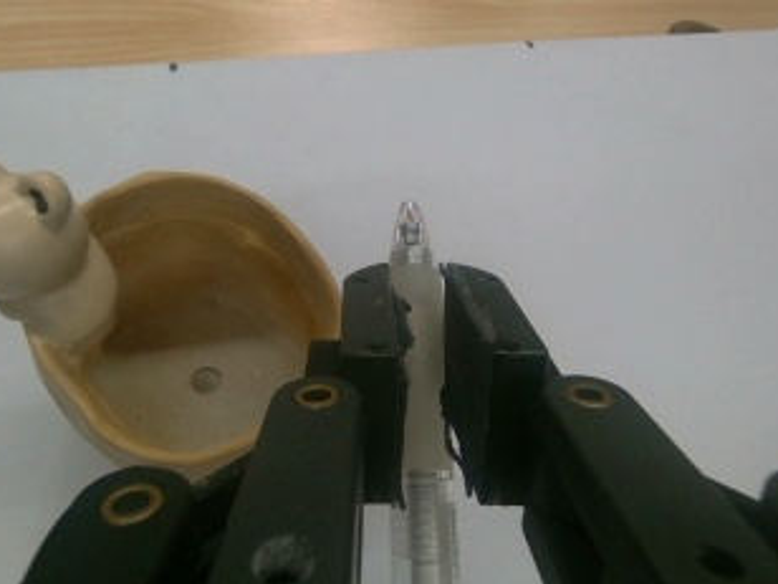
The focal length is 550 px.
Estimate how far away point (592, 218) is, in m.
0.258
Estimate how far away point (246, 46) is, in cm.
32.2
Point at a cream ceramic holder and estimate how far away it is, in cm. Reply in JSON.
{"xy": [178, 332], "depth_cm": 19.4}
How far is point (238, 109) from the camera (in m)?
0.268
